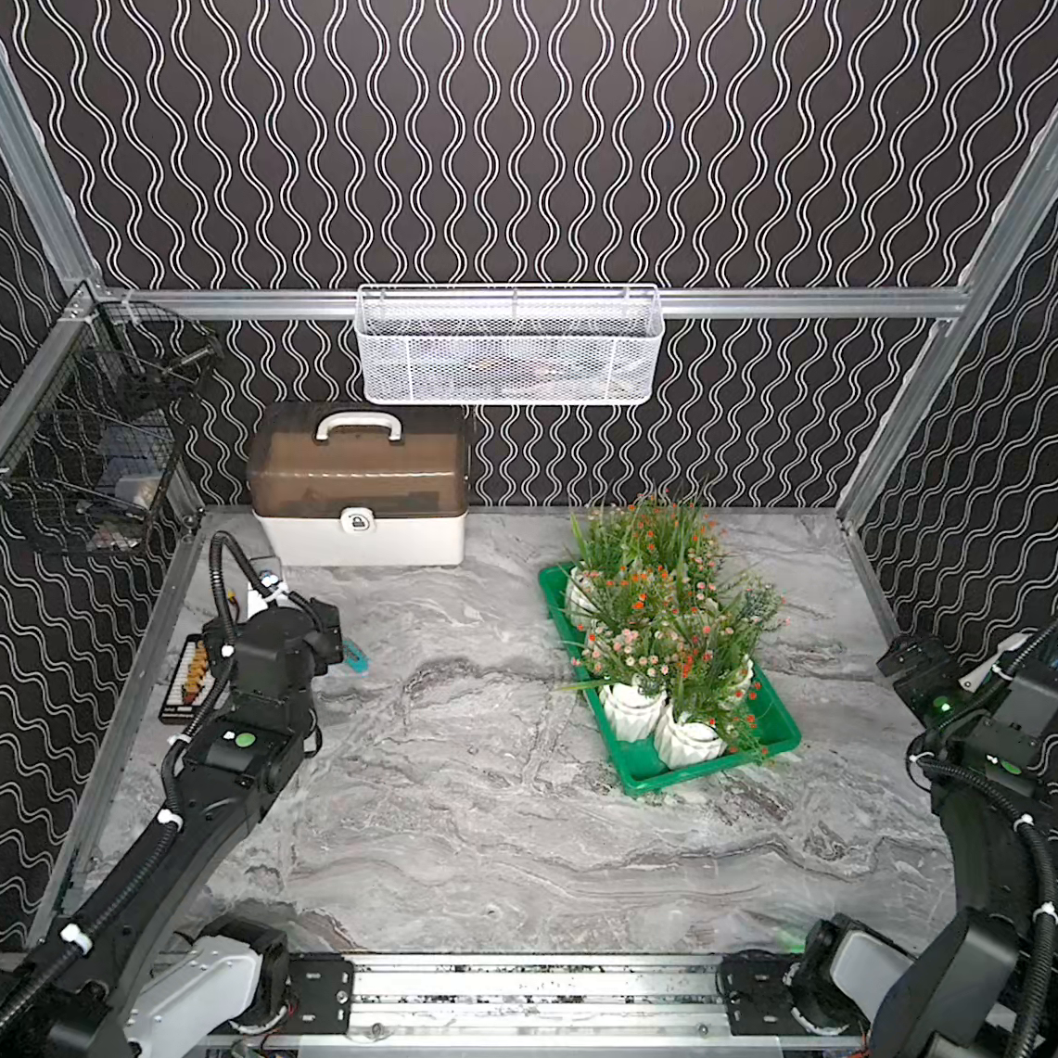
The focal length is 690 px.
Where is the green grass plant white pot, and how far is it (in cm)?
(607, 549), 100.5 cm
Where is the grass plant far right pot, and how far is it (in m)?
(706, 710), 0.882 m
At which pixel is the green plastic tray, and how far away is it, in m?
(770, 719), 0.904 m
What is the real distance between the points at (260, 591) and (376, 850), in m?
0.394
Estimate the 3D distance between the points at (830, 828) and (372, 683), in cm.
63.7
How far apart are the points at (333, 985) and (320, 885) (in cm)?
11.3
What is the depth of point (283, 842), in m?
0.868
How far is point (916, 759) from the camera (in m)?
0.624
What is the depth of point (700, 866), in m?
0.849
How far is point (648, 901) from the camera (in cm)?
82.4
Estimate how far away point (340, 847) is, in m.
0.864
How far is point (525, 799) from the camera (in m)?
0.903
